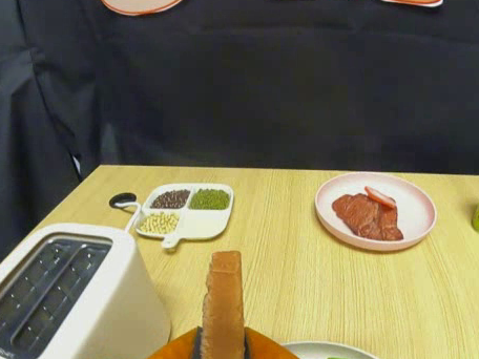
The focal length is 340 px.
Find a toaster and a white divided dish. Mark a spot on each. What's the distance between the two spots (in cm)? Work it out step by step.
Toaster: at (61, 320), depth ≈ 19.4 cm
White divided dish: at (201, 223), depth ≈ 52.7 cm
Gap in the image plane ≈ 8.5 cm
Depth gap = 52.7 - 19.4 = 33.3 cm
Total distance = √(gap in the image plane² + depth gap²) = √(8.5² + 33.3²) = 34.4 cm
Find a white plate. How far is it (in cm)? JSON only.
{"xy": [416, 212], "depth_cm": 50.7}
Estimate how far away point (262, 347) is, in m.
0.117
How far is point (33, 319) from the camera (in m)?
0.192
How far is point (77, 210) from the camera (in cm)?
63.5
